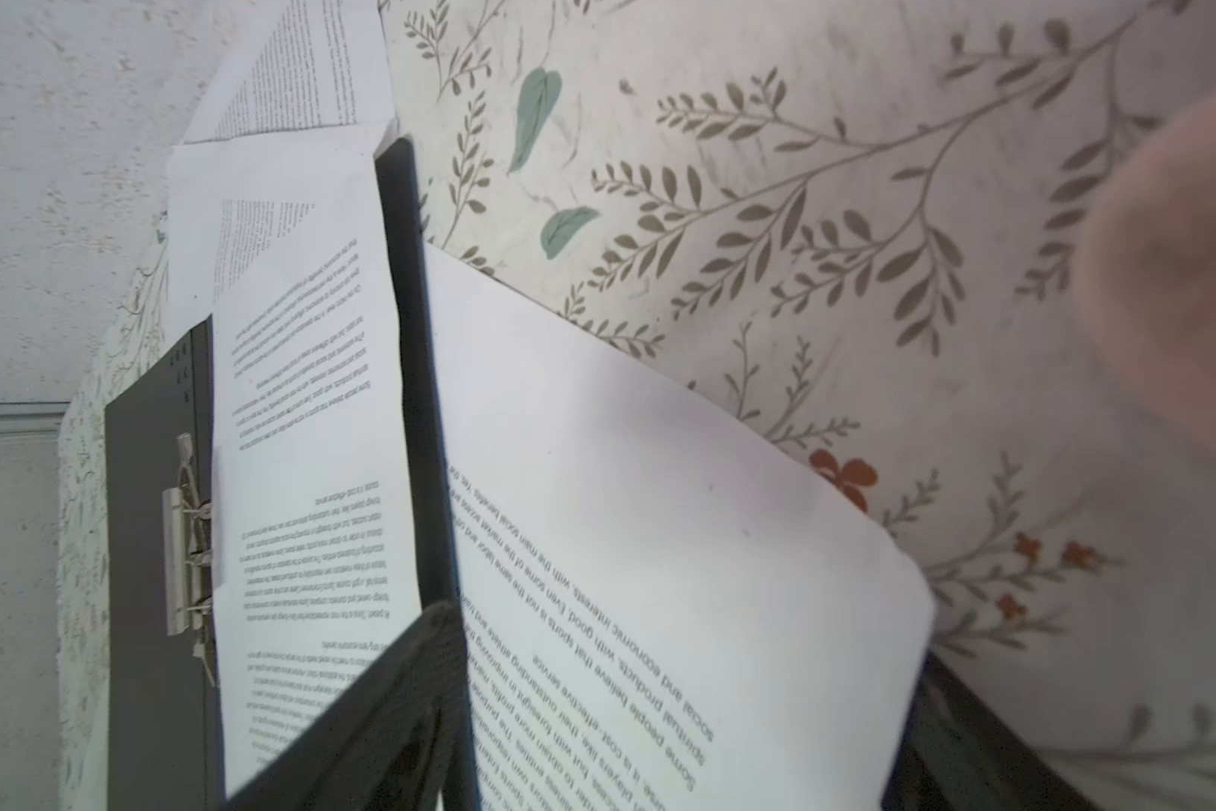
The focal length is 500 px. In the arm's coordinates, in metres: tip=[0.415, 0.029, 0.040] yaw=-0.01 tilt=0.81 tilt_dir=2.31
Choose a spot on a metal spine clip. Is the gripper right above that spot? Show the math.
Metal spine clip: at (186, 512)
Spot straight below the gripper: (718, 594)
Gap right in the image: about -0.311 m
Gap up in the image: about -0.015 m (as if seen from straight overhead; perspective puts the point's pixel above the landing spot)
Image right, in the arm's axes = (cos(yaw), sin(yaw)) = (cos(-0.01), sin(-0.01)) = (1.000, -0.010)
Image up, in the arm's axes = (-sin(yaw), cos(yaw)) = (0.010, 1.000)
Move = gap right * image right + gap up * image up = -0.311 * (1.000, -0.010) + (-0.015) * (0.010, 1.000) = (-0.311, -0.012) m
New position = tip + move = (0.415, 0.029) + (-0.311, -0.012) = (0.104, 0.017) m
Distance to move = sqrt((-0.311)^2 + (-0.012)^2) = 0.311 m
Lined up (within 0.02 m)? 0.311 >= 0.02, so no
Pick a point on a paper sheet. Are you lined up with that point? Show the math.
Paper sheet: at (301, 74)
Spot straight below the gripper: (718, 594)
Gap right in the image: about -0.235 m
Gap up in the image: about 0.199 m
Image right, in the arm's axes = (cos(yaw), sin(yaw)) = (cos(-0.01), sin(-0.01)) = (1.000, -0.010)
Image up, in the arm's axes = (-sin(yaw), cos(yaw)) = (0.010, 1.000)
Move = gap right * image right + gap up * image up = -0.235 * (1.000, -0.010) + 0.199 * (0.010, 1.000) = (-0.233, 0.201) m
New position = tip + move = (0.415, 0.029) + (-0.233, 0.201) = (0.182, 0.230) m
Distance to move = sqrt((-0.233)^2 + 0.201^2) = 0.308 m
Lined up (within 0.02 m)? 0.308 >= 0.02, so no
